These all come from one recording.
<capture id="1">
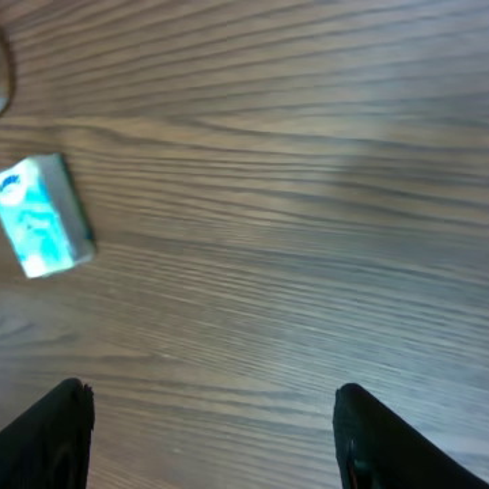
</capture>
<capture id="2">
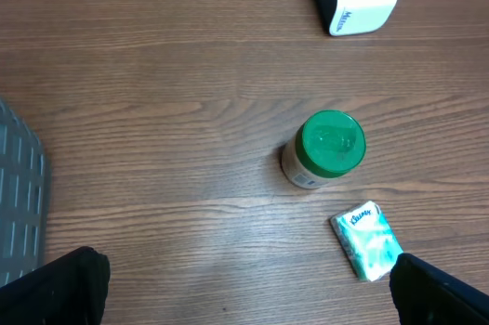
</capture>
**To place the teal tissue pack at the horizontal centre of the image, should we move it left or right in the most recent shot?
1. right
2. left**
2

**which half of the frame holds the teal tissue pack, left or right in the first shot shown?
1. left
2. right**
1

